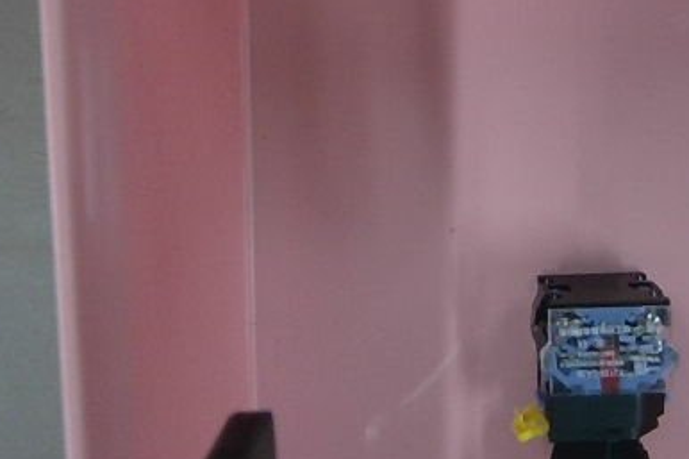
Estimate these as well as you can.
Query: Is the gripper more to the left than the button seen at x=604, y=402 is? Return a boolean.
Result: true
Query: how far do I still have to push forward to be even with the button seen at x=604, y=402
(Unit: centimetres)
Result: approx. 5.1 cm
